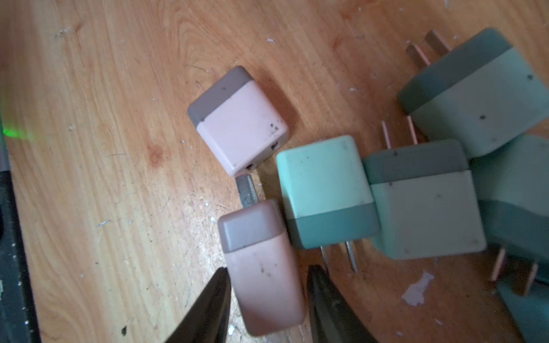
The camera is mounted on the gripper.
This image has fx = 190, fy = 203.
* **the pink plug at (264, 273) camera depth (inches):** 3
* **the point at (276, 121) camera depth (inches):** 4
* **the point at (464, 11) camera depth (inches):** 5
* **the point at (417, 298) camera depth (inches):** 4
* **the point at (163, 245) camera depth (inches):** 5
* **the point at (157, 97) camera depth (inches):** 6
